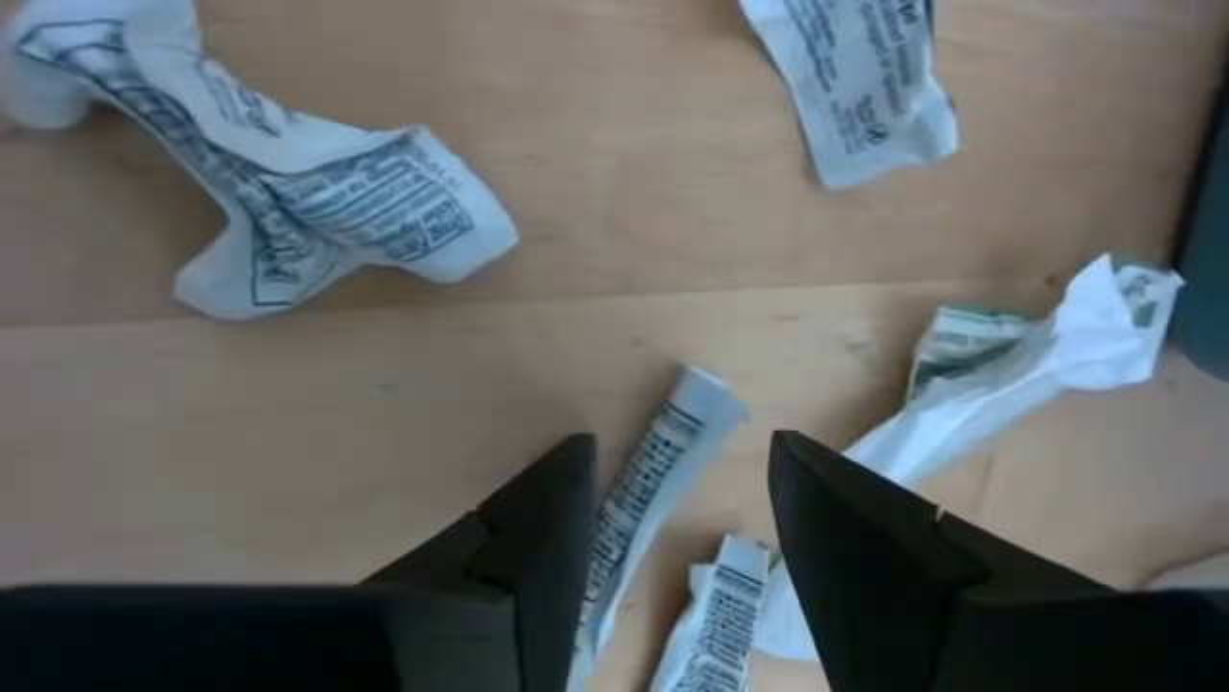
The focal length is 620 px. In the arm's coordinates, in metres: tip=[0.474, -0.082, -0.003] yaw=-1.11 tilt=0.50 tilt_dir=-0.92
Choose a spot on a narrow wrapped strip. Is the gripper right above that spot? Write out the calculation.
Narrow wrapped strip: pixel (653, 471)
Spot straight below the gripper: (679, 453)
Offset right in the image ≈ -0.006 m
Offset up in the image ≈ -0.001 m
Image right, in the arm's axes = (cos(yaw), sin(yaw)) = (cos(-1.11), sin(-1.11)) = (0.445, -0.896)
Image up, in the arm's axes = (-sin(yaw), cos(yaw)) = (0.896, 0.445)
Move = offset right × image right + offset up × image up = -0.006 × (0.445, -0.896) + (-0.001) × (0.896, 0.445) = (-0.004, 0.005) m
Target = tip + move = (0.474, -0.082) + (-0.004, 0.005) = (0.470, -0.077) m
Length of the move = √((-0.004)² + 0.005²) = 0.006 m
Lined up (within 0.02 m)? 0.006 < 0.02, so yes
